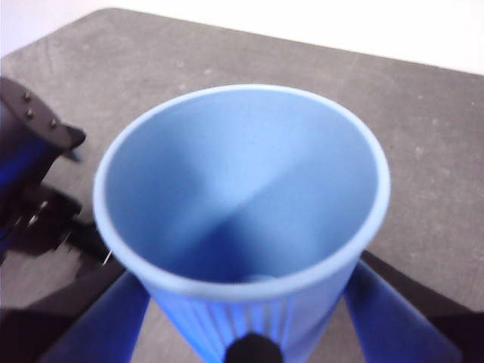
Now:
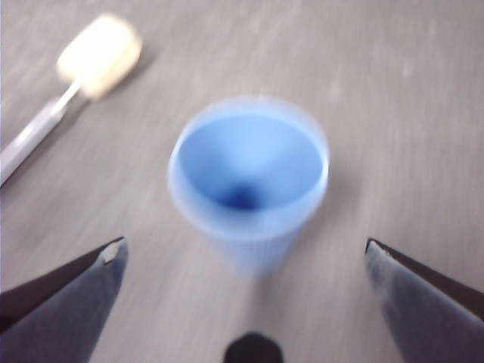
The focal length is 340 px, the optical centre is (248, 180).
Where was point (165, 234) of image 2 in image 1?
hidden
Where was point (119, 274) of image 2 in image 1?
on the gripper
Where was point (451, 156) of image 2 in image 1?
[448, 214]
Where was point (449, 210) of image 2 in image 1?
[449, 249]
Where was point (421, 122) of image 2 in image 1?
[425, 190]
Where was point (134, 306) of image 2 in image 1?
hidden
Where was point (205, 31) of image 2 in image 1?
hidden
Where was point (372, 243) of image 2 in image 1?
on the gripper
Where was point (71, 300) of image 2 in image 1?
on the gripper
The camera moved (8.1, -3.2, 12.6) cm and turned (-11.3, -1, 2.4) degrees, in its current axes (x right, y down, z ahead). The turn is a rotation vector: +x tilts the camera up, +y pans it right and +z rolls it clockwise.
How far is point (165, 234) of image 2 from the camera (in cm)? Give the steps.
Match in image 1: hidden, so can't triangulate
Estimated depth ≈ 27.0 cm
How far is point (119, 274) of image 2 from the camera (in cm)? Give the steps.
Match in image 1: it moves with the camera, so can't triangulate
Estimated depth ≈ 12.1 cm
